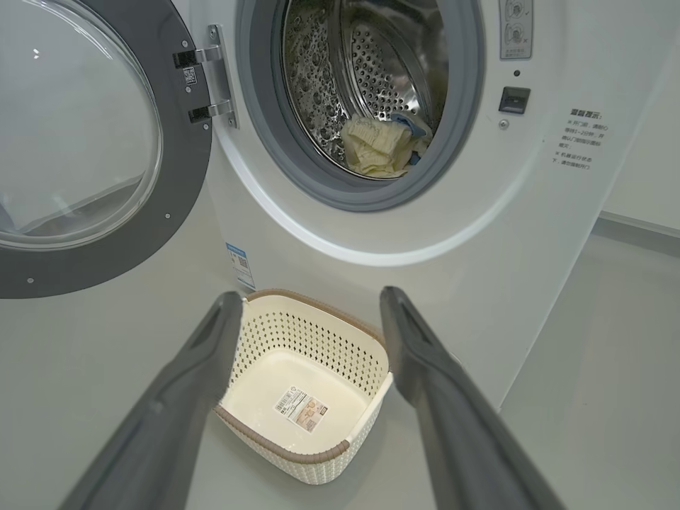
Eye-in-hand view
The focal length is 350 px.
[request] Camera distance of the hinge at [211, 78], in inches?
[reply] Roughly 19.0 inches from the viewpoint.
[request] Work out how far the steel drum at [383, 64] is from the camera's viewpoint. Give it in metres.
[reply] Around 0.676 metres.
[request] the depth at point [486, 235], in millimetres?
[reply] I'd say 382 millimetres.
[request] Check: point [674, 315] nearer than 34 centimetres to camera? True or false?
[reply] False.
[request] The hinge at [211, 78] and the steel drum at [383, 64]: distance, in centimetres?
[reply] It's about 34.6 centimetres.
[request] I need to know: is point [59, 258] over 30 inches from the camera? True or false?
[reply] False.
